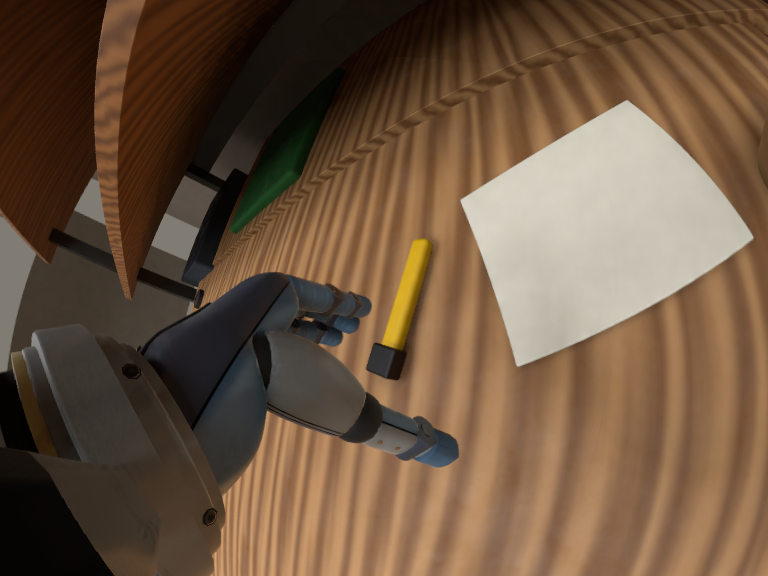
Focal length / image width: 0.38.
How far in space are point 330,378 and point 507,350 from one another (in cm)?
17.3

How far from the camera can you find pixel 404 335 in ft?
0.91

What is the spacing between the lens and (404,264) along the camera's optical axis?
12.73 inches

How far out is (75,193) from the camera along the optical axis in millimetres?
1080

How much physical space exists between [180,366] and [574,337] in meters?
0.22

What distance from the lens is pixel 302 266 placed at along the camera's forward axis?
49.7cm

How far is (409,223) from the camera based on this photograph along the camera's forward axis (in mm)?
341

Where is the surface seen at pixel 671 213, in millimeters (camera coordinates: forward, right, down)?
(138, 212, -55)

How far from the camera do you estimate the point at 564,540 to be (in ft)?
0.40

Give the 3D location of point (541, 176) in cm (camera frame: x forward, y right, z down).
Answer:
(23.1, 14.5, -10.3)

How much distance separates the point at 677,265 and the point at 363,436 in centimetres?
22.1

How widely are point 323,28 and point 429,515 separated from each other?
2023 mm

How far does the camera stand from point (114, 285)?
196.08 inches

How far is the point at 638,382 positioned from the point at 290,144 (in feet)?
3.16

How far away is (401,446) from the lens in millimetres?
96

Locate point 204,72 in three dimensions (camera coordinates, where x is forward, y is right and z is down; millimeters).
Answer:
(488, -439, -527)

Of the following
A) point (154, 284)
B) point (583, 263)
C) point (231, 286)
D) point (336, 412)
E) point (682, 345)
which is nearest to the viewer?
point (336, 412)

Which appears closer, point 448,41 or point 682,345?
point 682,345

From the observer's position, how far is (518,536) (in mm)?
143

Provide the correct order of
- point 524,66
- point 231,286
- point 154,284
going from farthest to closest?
point 154,284 → point 231,286 → point 524,66

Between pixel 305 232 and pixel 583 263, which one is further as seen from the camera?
pixel 305 232

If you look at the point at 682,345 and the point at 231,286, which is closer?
the point at 682,345

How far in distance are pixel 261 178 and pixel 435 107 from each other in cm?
72.0
